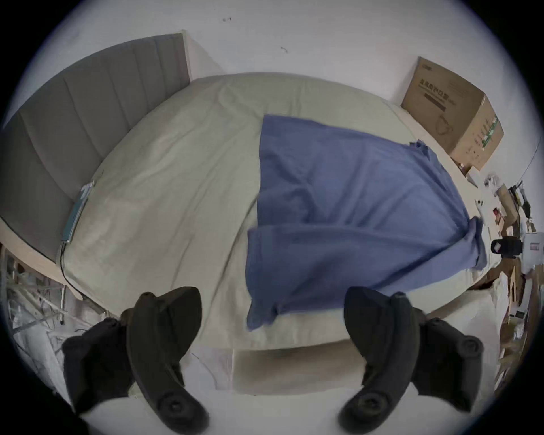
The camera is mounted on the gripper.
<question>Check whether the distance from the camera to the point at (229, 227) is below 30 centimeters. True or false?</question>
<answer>True.</answer>
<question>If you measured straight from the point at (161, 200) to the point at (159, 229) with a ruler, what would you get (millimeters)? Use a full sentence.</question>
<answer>The segment joining the point at (161, 200) and the point at (159, 229) has a length of 54 millimeters.</answer>
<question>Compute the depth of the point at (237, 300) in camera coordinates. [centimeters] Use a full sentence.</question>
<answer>Seen from the camera, the point at (237, 300) lies at a depth of 15.8 centimeters.</answer>
